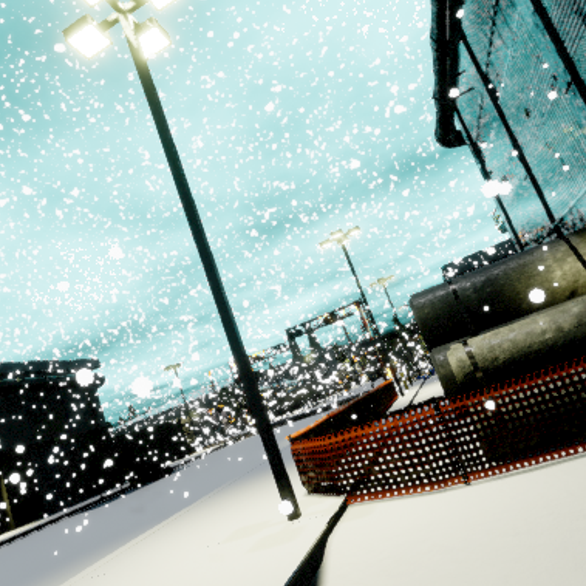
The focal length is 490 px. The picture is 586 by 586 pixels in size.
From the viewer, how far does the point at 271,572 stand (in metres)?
5.43

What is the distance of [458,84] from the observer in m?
28.5

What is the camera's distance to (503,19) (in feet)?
61.4

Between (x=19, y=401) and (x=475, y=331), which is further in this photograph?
(x=19, y=401)

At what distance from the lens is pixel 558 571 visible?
4.36 meters

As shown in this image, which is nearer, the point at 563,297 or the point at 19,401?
the point at 563,297

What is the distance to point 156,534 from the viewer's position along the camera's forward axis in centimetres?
1041

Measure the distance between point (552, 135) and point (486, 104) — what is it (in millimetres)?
8057

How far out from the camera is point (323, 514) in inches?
288

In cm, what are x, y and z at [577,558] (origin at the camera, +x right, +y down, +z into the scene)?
(246, 234, 440)

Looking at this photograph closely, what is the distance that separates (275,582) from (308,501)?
3555 mm

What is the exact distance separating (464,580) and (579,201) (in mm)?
16839

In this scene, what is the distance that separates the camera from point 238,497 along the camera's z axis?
11.7 m

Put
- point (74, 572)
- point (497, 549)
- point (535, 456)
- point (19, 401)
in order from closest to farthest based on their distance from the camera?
point (497, 549), point (535, 456), point (74, 572), point (19, 401)

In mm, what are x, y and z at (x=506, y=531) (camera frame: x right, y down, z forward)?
(2120, 2413, 5033)

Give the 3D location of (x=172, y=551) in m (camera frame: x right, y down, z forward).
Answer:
(-2.11, 4.50, 8.23)

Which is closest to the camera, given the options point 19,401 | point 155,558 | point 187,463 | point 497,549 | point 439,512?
point 497,549

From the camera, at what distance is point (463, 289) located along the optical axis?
1448cm

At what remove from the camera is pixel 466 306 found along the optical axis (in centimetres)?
1426

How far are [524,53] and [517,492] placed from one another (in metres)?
16.4

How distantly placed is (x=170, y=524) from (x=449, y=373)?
7.92 metres

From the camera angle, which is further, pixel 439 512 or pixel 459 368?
pixel 459 368

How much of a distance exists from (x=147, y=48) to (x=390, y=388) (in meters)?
20.0
